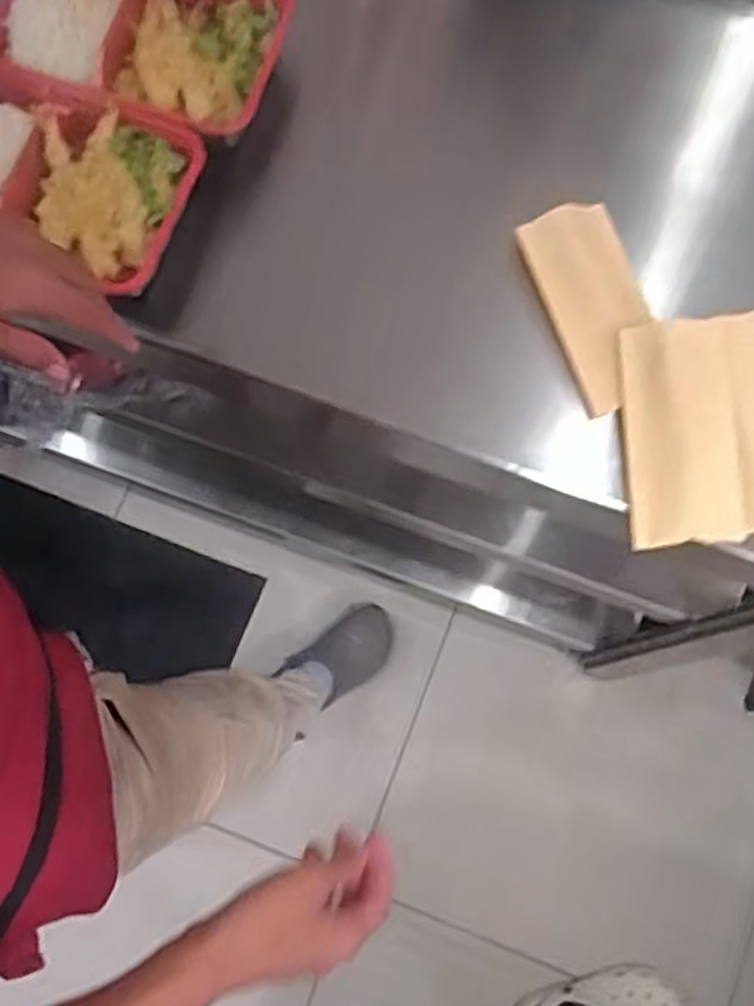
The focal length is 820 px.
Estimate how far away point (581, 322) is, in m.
0.596
